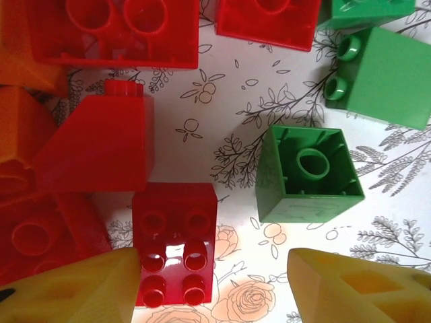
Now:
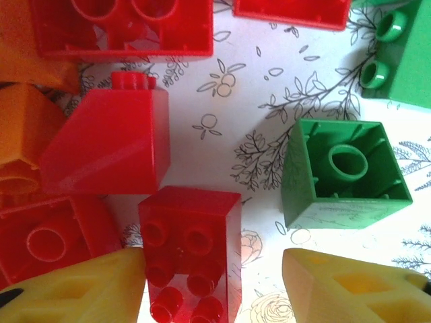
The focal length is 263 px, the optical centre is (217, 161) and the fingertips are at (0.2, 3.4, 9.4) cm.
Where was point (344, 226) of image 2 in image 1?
[310, 221]
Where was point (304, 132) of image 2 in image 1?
[276, 137]
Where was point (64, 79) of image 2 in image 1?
[55, 83]
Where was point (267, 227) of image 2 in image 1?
[243, 222]
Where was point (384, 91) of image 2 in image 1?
[343, 103]
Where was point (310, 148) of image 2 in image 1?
[281, 151]
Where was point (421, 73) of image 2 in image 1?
[373, 89]
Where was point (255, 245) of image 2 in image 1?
[232, 239]
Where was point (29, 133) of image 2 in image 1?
[22, 134]
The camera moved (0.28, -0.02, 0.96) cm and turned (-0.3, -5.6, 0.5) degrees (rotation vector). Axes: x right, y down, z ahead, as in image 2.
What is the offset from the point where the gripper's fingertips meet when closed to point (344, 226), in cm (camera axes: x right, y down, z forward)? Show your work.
In image 1: (310, 221)
Lens distortion: small
Corrected for the turn = (310, 221) rotated by (0.3, 5.6, -0.5) degrees = (340, 221)
Disparity in y = 221 − 226 = -5 px, too small to triangulate
Depth ≈ 9.7 cm
Right of the camera = (x − centre x) × depth / focal length = (344 − 217) × 9.7 / 263 = 4.7 cm
Down from the camera = (y − centre y) × depth / focal length = (226 − 161) × 9.7 / 263 = 2.4 cm
Offset = (right, down, depth) − fingertips = (4.7, 2.4, 9.7) − (0.2, 3.4, 9.4) = (4.5, -1.0, 0.3) cm
Would closing now pinch that exact spot? maybe
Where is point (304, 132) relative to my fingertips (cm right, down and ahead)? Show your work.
In image 1: (276, 137)
Lens distortion: small
Corrected for the turn = (276, 137) rotated by (0.3, 5.6, -0.5) degrees = (304, 134)
Disparity in y = 134 − 132 = 2 px, too small to triangulate
Depth ≈ 8.9 cm
Right of the camera = (x − centre x) × depth / focal length = (304 − 217) × 8.9 / 263 = 2.9 cm
Down from the camera = (y − centre y) × depth / focal length = (132 − 161) × 8.9 / 263 = -1.0 cm
Offset = (right, down, depth) − fingertips = (2.9, -1.0, 8.9) − (0.2, 3.4, 9.4) = (2.7, -4.4, -0.5) cm
Would closing now pinch that exact spot? no
